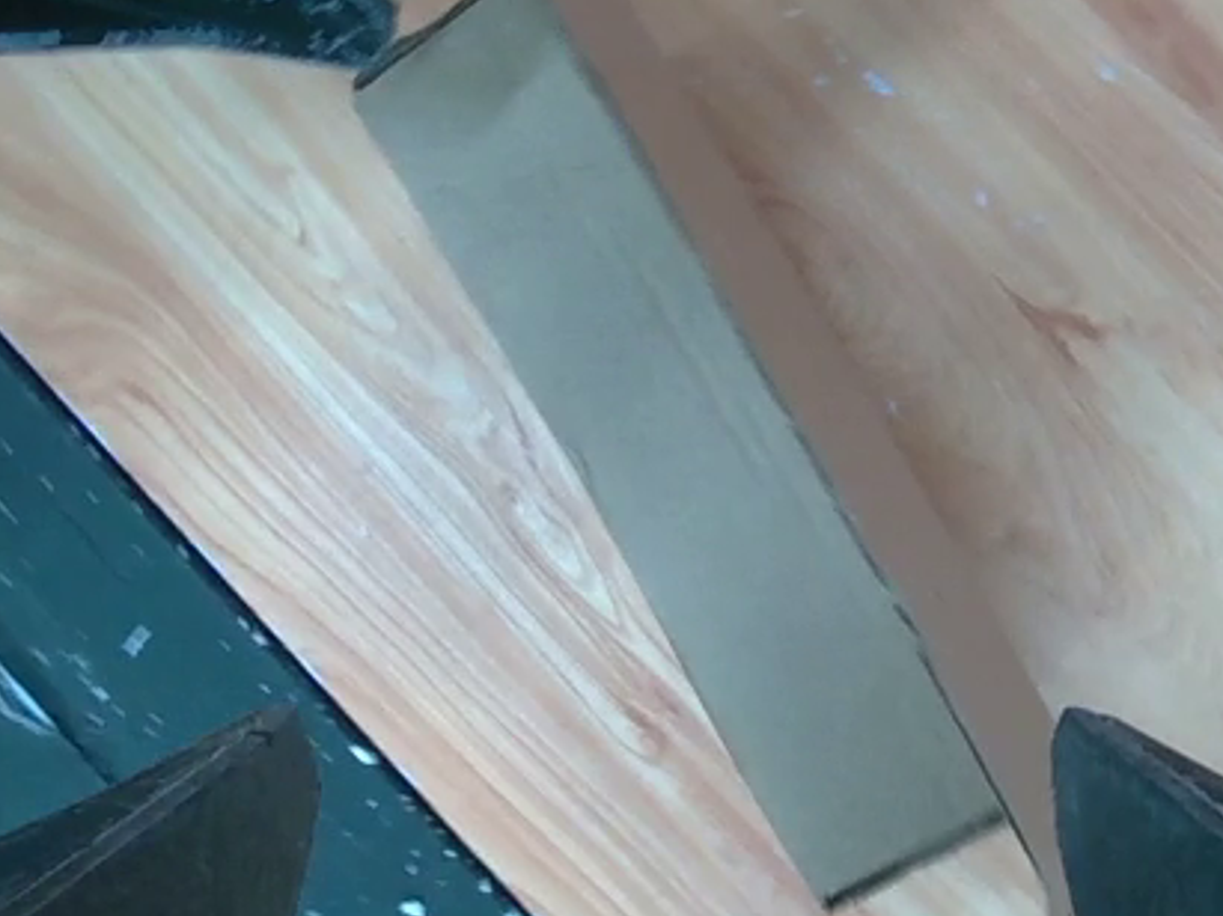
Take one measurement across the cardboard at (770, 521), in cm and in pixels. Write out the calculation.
Physical size ~ 16.9 cm
Edges: (470, 0), (956, 842)
Size in pixels = sqrt((956 - 470)**2 + (842 - 0)**2) = 972 px
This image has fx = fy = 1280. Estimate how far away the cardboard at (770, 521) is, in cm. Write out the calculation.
Distance from the camera = focal length * physical size / size in pixels = 1280 * 16.9 / 972 = 22.3 cm
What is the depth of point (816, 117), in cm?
31.3
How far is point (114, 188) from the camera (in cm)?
34.2
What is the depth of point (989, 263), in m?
0.310
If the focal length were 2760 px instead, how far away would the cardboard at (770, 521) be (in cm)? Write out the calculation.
Distance from the camera = focal length * physical size / size in pixels = 2760 * 16.9 / 972 = 48.0 cm
